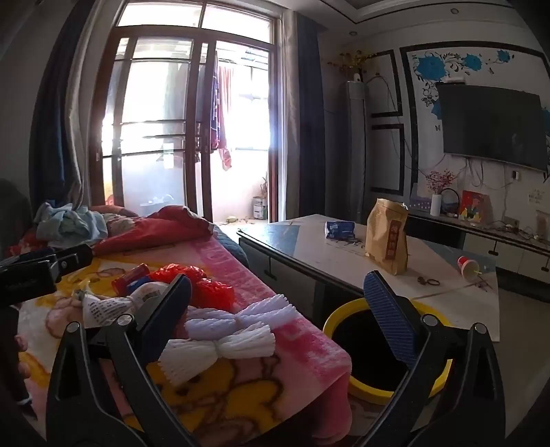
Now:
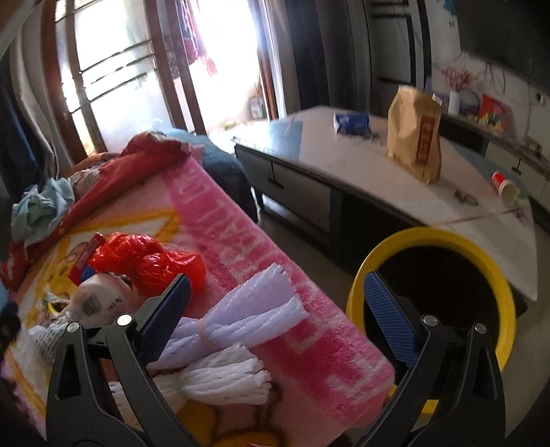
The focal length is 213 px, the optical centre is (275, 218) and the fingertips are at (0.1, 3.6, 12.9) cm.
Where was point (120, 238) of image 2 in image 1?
[180, 266]
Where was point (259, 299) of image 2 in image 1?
[270, 306]
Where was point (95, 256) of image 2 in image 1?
[160, 271]
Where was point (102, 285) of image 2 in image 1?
[166, 287]
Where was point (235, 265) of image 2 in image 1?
[251, 300]
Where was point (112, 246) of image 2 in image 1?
[176, 268]
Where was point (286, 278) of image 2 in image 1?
[286, 300]
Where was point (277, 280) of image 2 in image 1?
[280, 300]
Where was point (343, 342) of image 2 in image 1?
[316, 337]
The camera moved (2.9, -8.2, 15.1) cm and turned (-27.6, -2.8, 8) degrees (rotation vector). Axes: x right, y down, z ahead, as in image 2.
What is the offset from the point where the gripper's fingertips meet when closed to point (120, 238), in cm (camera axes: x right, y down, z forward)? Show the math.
Match in image 1: (180, 266)
Lens distortion: too large to triangulate
Estimated depth ≈ 18.4 cm
Right of the camera ≈ -16.7 cm
Down from the camera ≈ 2.2 cm
Offset = (right, down, depth) − fingertips = (-16.7, 2.2, 18.4) − (0.1, 3.6, 12.9) = (-16.8, -1.4, 5.5) cm
If I closed now, would that point be between the fingertips? no
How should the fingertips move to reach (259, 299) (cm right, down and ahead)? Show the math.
Match in image 1: (270, 306)
Lens distortion: small
Without the rotation = (270, 306) rotated by (27.6, 2.8, -8) degrees = (285, 198)
Disparity in y = 198 − 299 = -101 px
Pixels from centre = 198 − 218 = -20 px
Depth = (focal length × move down − pixels from centre × move ahead) ÷ disparity = (213 × (-8.2) − (-20) × 15.1) ÷ (-101) = (-1746.6 − (-302)) ÷ (-101) = -1444.6 ÷ (-101) = 14.3 cm
Right of the camera ≈ -1.1 cm
Down from the camera ≈ 5.8 cm
Offset = (right, down, depth) − fingertips = (-1.1, 5.8, 14.3) − (0.1, 3.6, 12.9) = (-1.2, 2.2, 1.4) cm
If I closed now, would that point be between the fingertips? no
